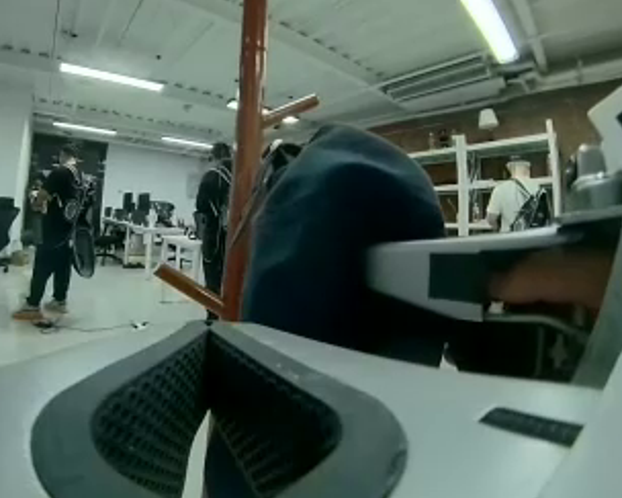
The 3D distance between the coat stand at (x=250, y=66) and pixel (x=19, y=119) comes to 4683 millimeters.
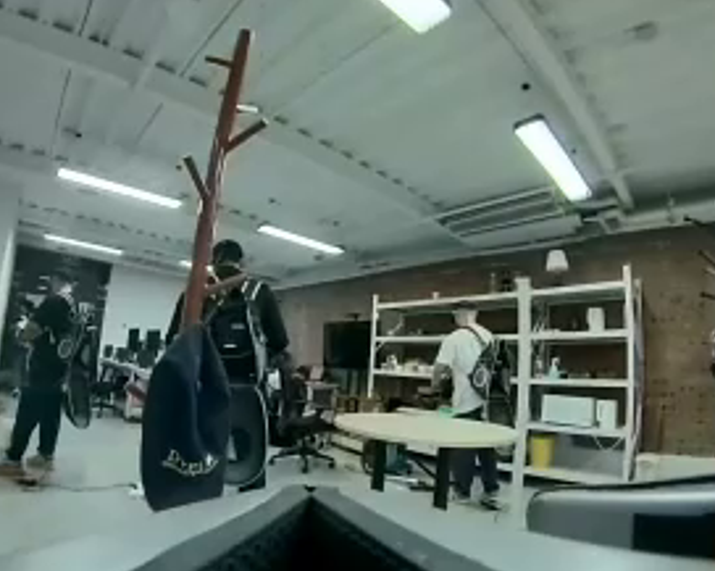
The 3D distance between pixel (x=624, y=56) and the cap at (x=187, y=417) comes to 2842 millimeters.
